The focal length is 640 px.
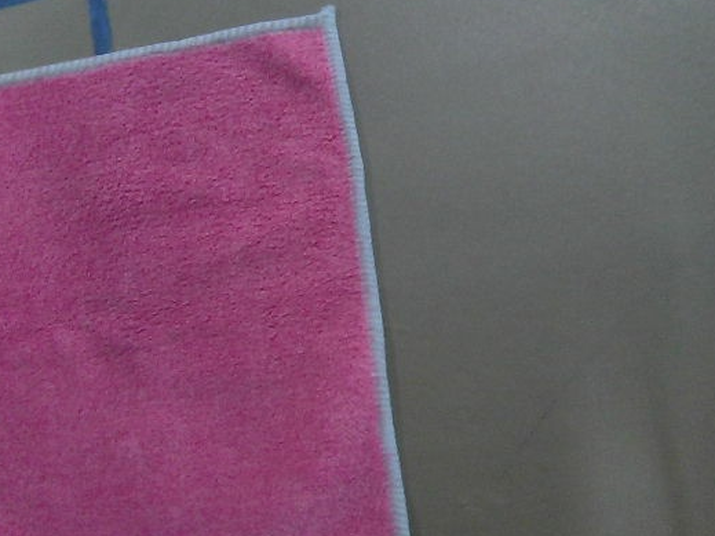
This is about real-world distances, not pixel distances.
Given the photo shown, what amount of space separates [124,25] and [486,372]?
228mm

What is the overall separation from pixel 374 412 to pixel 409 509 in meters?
0.041

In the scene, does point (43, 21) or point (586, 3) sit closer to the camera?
point (586, 3)

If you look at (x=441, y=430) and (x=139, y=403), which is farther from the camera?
(x=139, y=403)

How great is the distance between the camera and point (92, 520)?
0.926ft

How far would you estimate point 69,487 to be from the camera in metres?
0.285

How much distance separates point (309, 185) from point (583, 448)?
15.4 centimetres

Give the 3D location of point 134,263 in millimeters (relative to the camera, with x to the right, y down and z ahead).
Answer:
(-99, -2, 286)

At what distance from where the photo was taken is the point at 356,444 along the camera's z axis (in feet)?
0.856

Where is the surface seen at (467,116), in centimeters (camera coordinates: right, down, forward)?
(4.6, -6.4, 26.4)

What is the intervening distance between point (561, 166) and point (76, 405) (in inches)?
9.15

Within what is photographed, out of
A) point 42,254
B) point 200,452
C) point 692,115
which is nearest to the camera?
point 692,115

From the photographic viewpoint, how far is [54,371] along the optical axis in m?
0.290

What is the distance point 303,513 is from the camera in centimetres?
26.3

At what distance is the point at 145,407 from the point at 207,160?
0.362ft

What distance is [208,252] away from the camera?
27.9cm

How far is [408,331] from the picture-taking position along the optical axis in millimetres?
264

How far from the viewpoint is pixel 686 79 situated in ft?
0.811

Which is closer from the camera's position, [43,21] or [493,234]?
[493,234]

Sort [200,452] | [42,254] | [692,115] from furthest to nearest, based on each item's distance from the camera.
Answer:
[42,254] > [200,452] > [692,115]

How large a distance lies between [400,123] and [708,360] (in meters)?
0.155

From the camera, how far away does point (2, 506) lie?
29.1 centimetres

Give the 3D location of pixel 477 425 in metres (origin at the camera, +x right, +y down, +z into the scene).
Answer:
(0.048, 0.063, 0.255)
